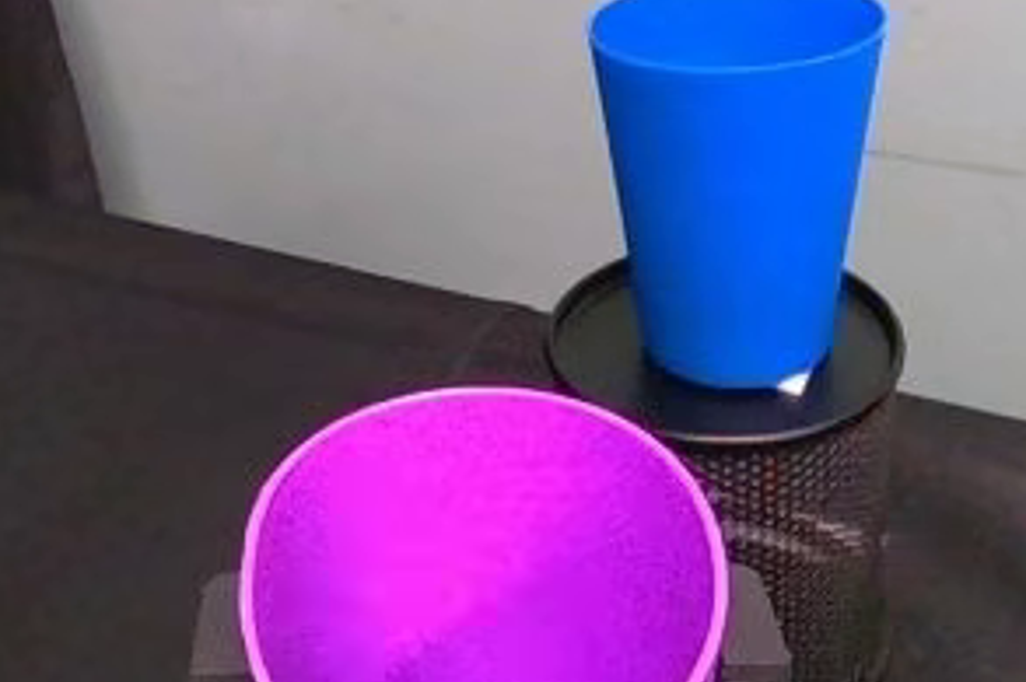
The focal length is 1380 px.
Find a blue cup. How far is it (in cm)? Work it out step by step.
Location: (730, 75)
Opposite edges: (618, 181), (856, 181)
Span in the image = 856 - 618 = 238 px
True span ≈ 5.0 cm
Depth = focal length * true span / span in the image = 1380 * 5.0 / 238 = 29.0 cm
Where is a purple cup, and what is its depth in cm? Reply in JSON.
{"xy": [481, 589], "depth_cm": 17.5}
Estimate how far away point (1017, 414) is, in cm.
73.6
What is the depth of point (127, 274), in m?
0.59
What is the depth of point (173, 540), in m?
0.44
